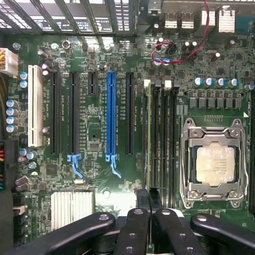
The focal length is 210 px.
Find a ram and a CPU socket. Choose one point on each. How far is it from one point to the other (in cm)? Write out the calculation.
Ram: at (148, 133), depth: about 23.0 cm
CPU socket: at (214, 165), depth: about 23.3 cm
Gap in the image plane: about 8.2 cm
Depth gap = 23.3 - 23.0 = 0.3 cm
Distance = sqrt(gap in the image plane^2 + depth gap^2) = sqrt(8.2^2 + 0.3^2) = 8.2 cm
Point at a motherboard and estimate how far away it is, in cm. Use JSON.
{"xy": [102, 175], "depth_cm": 23.5}
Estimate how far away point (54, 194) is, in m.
0.23
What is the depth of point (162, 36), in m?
0.23
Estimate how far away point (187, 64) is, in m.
0.24
